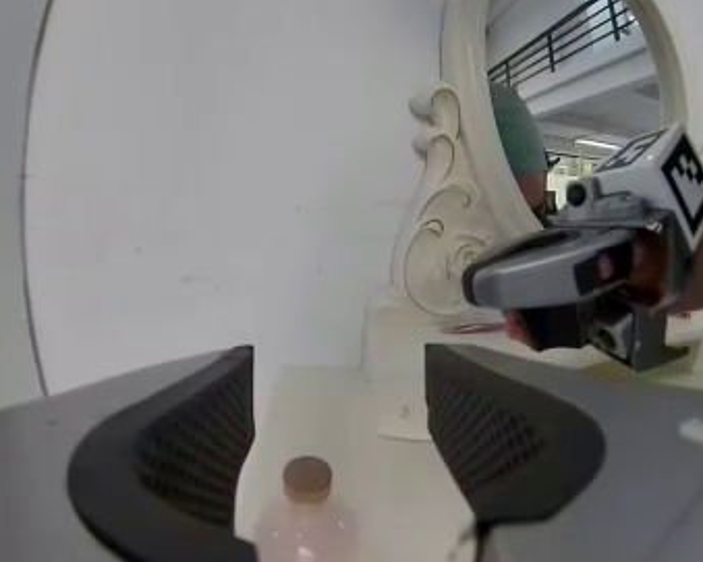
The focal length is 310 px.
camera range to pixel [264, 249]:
43 centimetres
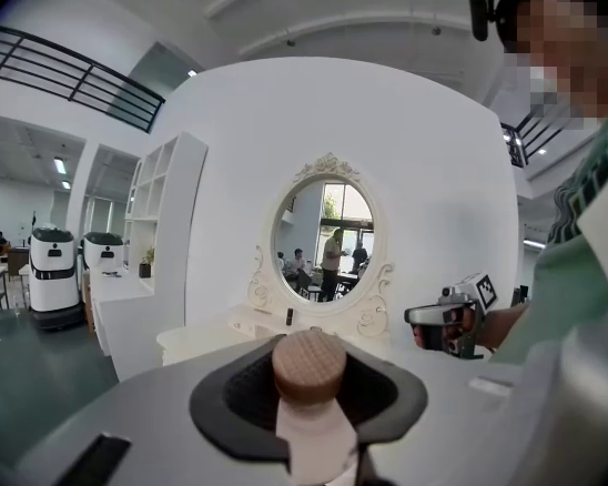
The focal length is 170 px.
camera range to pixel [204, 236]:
102 centimetres
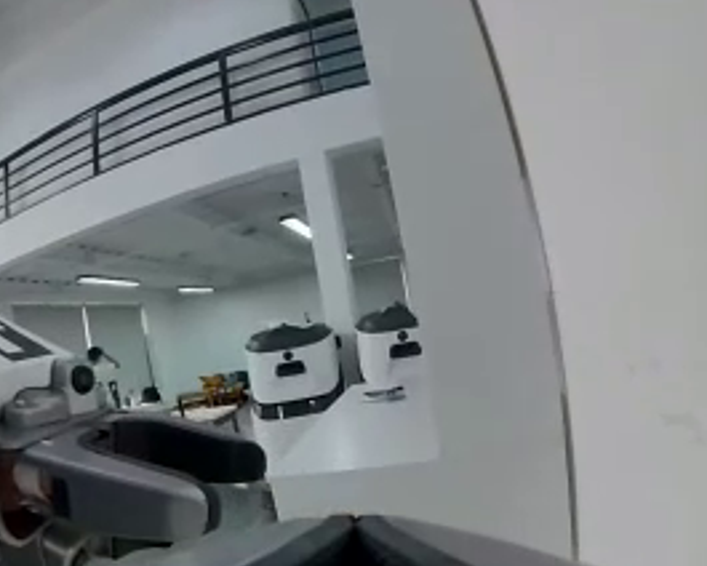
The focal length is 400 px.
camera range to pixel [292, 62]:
338 centimetres
